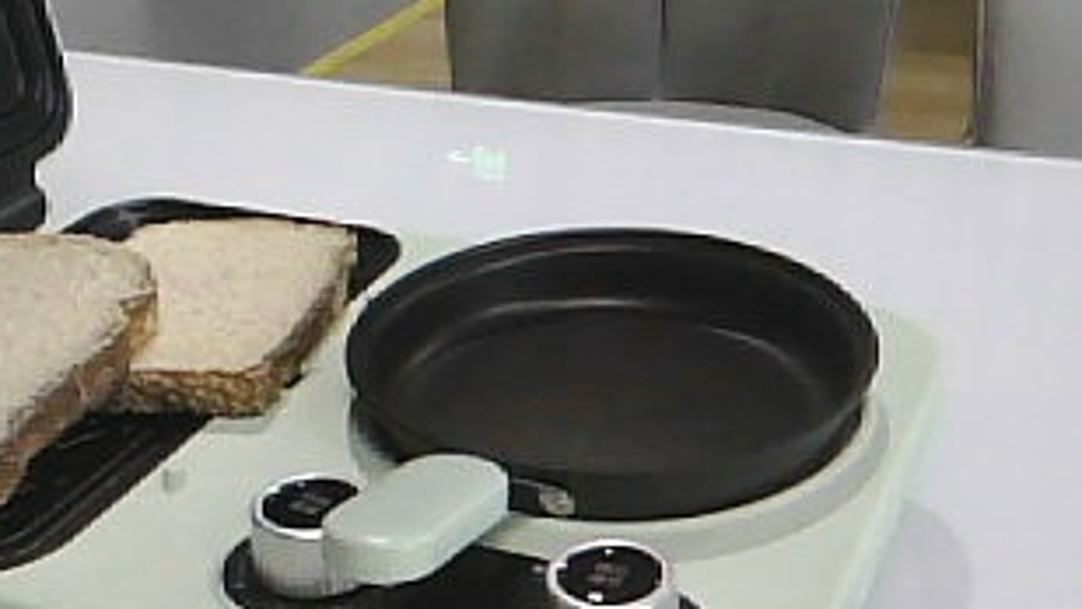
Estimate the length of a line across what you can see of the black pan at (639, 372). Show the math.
Actual span ≈ 15.7 cm
Opposite edges: (351, 374), (873, 374)
Span in pixels = 873 - 351 = 522 px
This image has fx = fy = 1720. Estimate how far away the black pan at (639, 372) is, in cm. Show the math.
Depth = focal length × actual span / span in pixels = 1720 × 15.7 / 522 = 51.7 cm
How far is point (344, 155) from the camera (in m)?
0.91
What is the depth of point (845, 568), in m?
0.46
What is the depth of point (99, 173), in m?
0.90
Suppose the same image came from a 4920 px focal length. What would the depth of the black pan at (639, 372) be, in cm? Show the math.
Depth = focal length × actual span / span in pixels = 4920 × 15.7 / 522 = 148.0 cm
